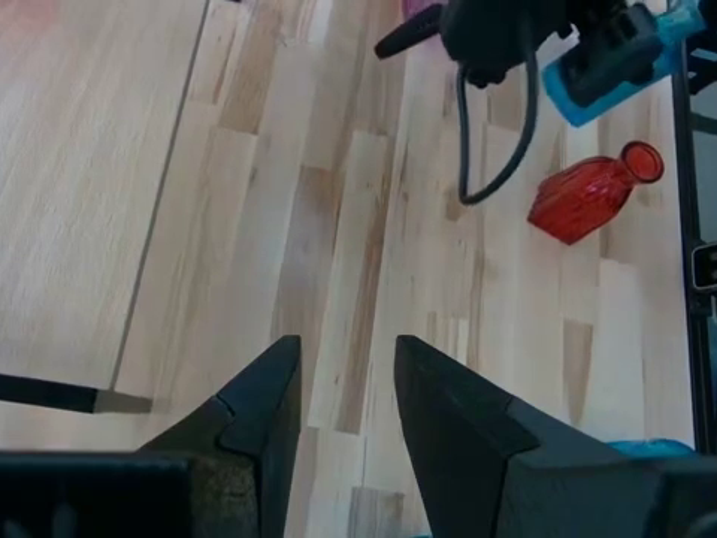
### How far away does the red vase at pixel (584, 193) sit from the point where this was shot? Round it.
Approx. 42 centimeters

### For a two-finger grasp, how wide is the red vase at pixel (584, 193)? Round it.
Approx. 6 centimeters

